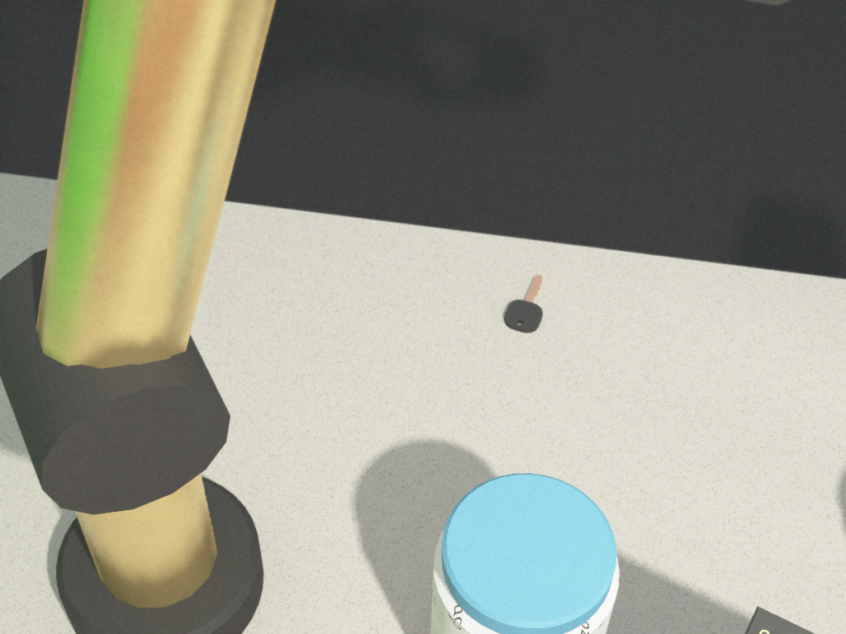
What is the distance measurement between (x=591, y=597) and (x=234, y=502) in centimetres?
22.4

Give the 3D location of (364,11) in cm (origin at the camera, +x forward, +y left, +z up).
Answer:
(217.0, 9.5, 50.2)

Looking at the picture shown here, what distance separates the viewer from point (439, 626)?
625 millimetres

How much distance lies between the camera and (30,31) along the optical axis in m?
2.125

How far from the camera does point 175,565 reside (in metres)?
0.654

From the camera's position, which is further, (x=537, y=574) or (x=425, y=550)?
(x=425, y=550)

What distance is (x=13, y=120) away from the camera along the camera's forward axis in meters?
1.996

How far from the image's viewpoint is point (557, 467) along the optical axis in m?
0.776

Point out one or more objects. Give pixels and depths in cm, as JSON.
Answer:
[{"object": "jar", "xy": [525, 561], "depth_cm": 59.1}]

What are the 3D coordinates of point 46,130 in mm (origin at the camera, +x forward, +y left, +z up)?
(1982, 564, 279)

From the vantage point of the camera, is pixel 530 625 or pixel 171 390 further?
pixel 530 625

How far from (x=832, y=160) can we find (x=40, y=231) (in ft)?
4.574

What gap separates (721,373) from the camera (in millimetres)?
821

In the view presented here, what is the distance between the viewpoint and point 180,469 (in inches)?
22.50

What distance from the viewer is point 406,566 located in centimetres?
73.4

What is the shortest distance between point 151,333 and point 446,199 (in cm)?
140.5

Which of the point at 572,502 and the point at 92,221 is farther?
the point at 572,502

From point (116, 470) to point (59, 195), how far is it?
4.88 inches
